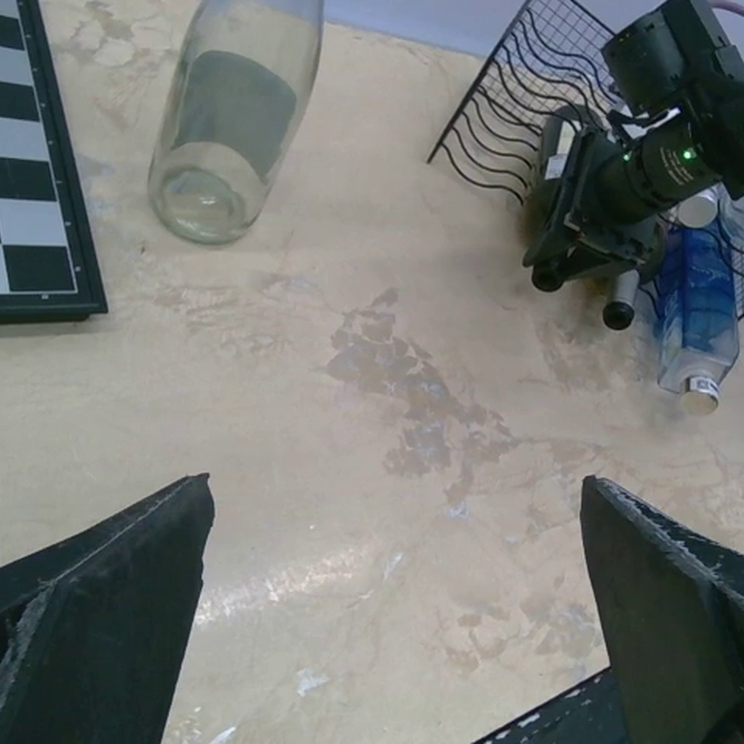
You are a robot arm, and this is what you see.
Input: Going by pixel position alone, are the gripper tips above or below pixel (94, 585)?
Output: Above.
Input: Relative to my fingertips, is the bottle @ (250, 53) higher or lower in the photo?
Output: Higher.
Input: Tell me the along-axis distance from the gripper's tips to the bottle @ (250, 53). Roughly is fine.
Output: About 31 centimeters.
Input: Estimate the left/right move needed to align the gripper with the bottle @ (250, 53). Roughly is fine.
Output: 10 centimeters left.
